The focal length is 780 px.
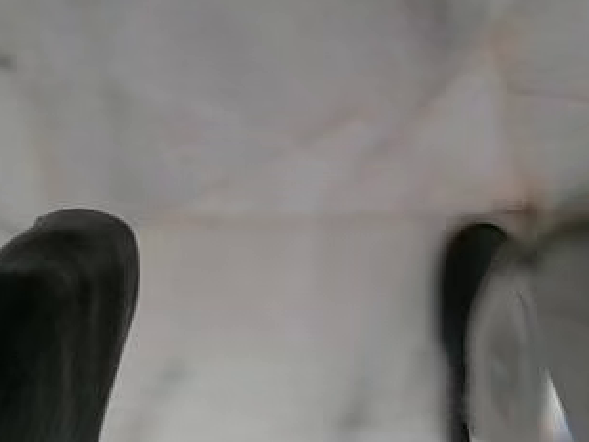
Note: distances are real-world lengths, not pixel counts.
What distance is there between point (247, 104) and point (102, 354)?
1.704 ft

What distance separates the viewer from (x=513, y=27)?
1.875 ft

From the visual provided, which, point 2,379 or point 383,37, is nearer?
point 2,379

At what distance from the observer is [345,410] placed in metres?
0.609

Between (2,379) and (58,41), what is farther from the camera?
(58,41)

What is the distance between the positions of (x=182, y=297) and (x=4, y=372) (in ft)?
1.821

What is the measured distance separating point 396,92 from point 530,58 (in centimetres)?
10.4

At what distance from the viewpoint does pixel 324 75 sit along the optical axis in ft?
1.934

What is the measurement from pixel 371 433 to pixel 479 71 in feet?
0.960

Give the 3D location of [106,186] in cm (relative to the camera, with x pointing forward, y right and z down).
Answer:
(61.4, -14.8, -2.7)

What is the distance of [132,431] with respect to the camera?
630mm

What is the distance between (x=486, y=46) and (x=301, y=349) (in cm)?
27.3

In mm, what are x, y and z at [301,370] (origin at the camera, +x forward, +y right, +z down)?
(610, 5, 117)

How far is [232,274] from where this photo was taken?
0.608m

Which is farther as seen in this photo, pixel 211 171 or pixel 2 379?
pixel 211 171

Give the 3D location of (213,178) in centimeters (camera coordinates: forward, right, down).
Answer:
(60.4, -6.3, -3.3)

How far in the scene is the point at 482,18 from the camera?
0.573 m

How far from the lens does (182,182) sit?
0.606 meters

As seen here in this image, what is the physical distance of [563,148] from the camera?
1.884 feet

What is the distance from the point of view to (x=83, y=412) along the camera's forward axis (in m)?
0.083

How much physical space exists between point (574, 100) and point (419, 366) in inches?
9.26
